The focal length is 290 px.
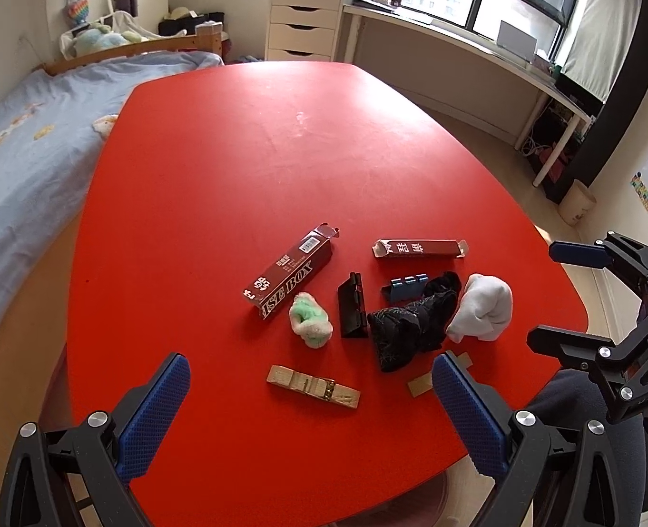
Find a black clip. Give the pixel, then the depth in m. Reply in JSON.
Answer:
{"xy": [352, 306], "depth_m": 0.193}

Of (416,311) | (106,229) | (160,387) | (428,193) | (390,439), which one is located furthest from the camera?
(428,193)

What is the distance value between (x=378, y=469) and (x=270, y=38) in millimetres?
1580

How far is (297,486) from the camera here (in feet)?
0.440

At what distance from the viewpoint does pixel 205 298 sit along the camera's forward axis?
0.198 m

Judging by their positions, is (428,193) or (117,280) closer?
(117,280)

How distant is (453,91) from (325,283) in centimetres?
199.1

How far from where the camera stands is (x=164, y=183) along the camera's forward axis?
0.864 ft

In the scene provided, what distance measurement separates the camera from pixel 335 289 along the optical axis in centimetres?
22.0

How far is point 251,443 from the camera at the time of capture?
0.479ft

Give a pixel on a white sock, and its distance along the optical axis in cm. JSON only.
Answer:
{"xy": [482, 308], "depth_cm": 18.0}

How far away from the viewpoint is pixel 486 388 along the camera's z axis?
0.081m

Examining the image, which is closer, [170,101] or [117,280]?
[117,280]

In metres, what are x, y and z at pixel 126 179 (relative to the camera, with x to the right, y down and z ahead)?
(-0.217, -0.096, 0.261)

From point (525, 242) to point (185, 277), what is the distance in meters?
0.364

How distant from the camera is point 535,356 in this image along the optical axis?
0.678 feet

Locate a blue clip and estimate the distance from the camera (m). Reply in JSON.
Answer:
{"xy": [406, 286], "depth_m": 0.211}

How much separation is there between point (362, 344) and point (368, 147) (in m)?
0.257

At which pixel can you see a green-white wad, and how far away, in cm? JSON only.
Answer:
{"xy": [310, 318], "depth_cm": 18.3}

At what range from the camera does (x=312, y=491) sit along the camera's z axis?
133 millimetres

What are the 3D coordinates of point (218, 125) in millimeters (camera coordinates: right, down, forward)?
(-139, -185, 342)

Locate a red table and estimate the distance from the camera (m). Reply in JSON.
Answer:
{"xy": [260, 167], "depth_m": 0.294}
